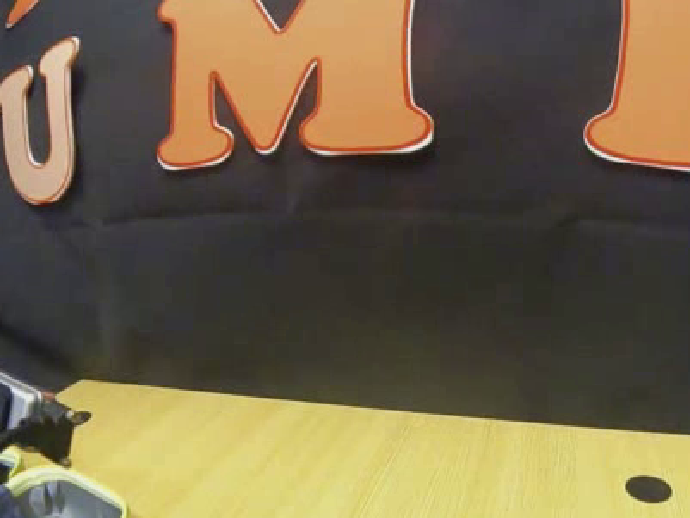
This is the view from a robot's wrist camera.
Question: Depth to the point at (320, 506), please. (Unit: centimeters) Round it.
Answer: 51 centimeters

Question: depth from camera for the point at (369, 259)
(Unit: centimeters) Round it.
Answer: 65 centimeters

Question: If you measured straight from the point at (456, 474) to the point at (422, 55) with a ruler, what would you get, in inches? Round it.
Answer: 20 inches

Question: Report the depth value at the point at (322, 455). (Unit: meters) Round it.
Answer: 0.62 meters

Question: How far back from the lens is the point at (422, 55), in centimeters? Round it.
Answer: 55 centimeters

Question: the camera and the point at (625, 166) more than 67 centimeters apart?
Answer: No

